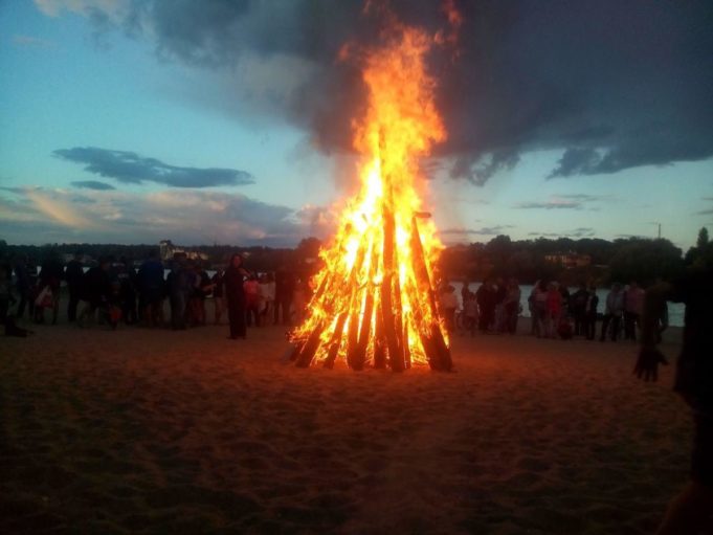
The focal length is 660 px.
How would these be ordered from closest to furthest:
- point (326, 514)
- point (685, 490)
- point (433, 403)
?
point (685, 490) → point (326, 514) → point (433, 403)

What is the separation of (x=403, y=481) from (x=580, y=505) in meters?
1.34

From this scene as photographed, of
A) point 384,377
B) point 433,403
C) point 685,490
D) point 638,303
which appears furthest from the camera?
point 638,303

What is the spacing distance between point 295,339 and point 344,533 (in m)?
7.39

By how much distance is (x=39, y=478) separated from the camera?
199 inches

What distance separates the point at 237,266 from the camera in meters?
14.6

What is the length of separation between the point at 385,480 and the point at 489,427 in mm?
2086

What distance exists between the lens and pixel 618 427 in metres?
7.26

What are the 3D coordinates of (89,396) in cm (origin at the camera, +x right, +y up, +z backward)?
(-321, -155, -800)

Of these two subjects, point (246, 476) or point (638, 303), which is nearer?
point (246, 476)

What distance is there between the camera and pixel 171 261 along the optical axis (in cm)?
1769

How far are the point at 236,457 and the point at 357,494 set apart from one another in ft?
4.40

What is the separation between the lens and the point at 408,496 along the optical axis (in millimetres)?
4965

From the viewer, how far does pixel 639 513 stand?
4.70m

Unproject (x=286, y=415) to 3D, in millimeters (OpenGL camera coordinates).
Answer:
(-781, -1643, -7402)

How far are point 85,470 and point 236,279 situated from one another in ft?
30.4

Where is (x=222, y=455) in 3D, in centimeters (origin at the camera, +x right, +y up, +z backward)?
(-117, -165, -583)

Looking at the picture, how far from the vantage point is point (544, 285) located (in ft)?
62.7

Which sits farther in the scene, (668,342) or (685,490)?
(668,342)

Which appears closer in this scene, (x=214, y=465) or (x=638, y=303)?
(x=214, y=465)

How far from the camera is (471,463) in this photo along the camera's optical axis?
5.80m

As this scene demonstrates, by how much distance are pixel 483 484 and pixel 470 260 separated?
2293 centimetres

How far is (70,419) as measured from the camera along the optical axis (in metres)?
6.86
